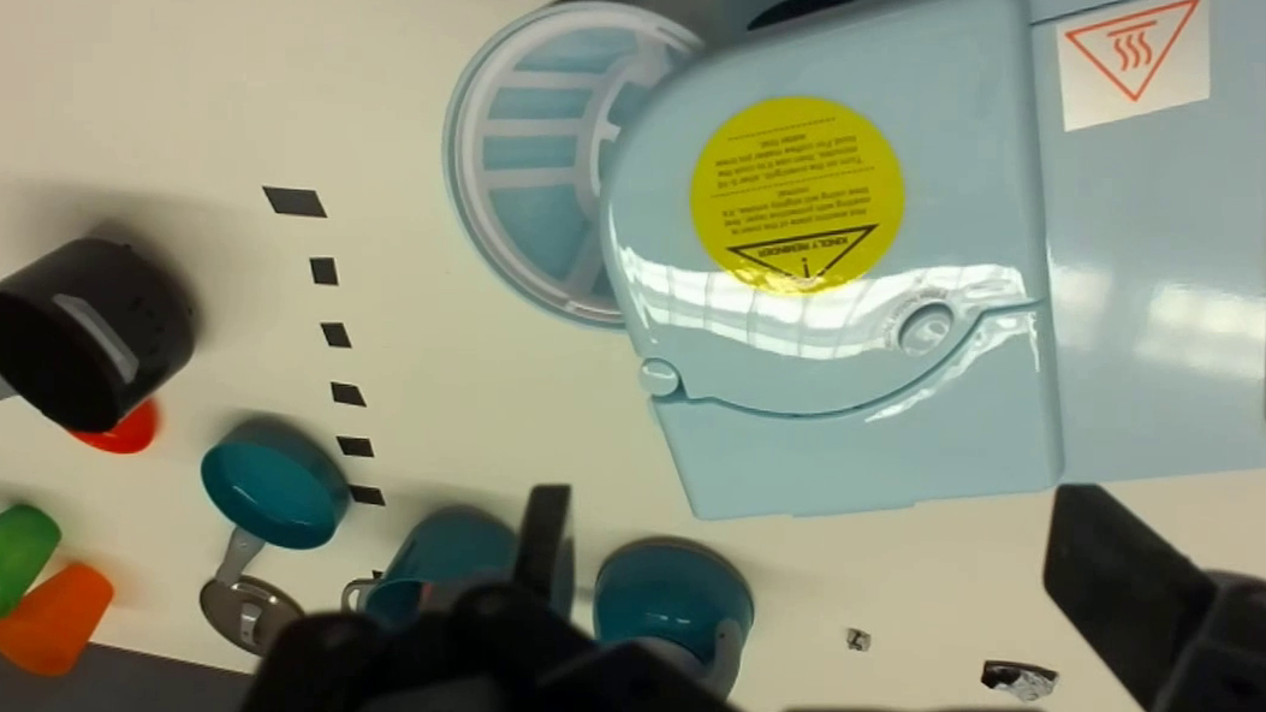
[request] Width of the yellow round sticker seen at (800, 178) please.
Options: 64 mm | 99 mm
[reply] 64 mm
[request] From the camera, how far is the yellow round sticker seen at (800, 178)?
Options: 433 mm | 264 mm | 161 mm
[reply] 264 mm
[request] Estimate the distance from the camera to the round button seen at (927, 325).
Options: 282 mm | 544 mm
[reply] 282 mm
